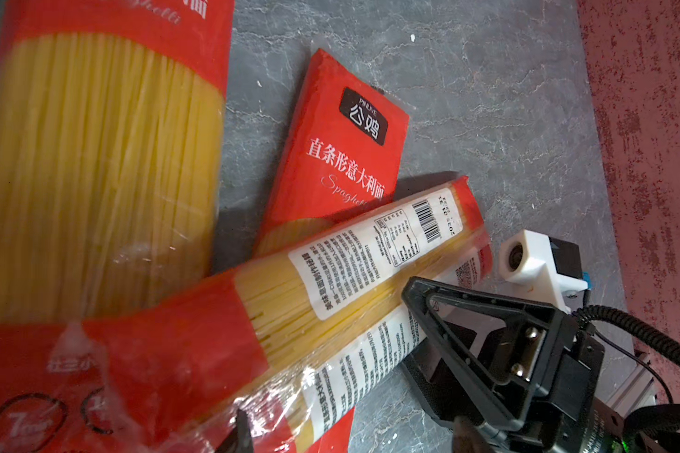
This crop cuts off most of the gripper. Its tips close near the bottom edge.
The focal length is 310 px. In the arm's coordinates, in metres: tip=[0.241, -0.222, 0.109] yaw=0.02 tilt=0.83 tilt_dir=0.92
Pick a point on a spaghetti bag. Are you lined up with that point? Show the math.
Spaghetti bag: pixel (93, 212)
Spot straight below the gripper: (283, 401)
Offset right in the picture ≈ -0.073 m
Offset up in the picture ≈ 0.072 m
Picture right, in the arm's axes = (cos(yaw), sin(yaw)) = (cos(0.02), sin(0.02)) = (1.000, 0.020)
Picture up, in the arm's axes = (-sin(yaw), cos(yaw)) = (-0.020, 1.000)
Move = offset right × picture right + offset up × picture up = -0.073 × (1.000, 0.020) + 0.072 × (-0.020, 1.000) = (-0.074, 0.071) m
New position = tip + move = (0.241, -0.222) + (-0.074, 0.071) = (0.167, -0.151) m
Length of the move = √((-0.074)² + 0.071²) = 0.103 m
Lined up (within 0.02 m)? 0.103 ≥ 0.02, so no
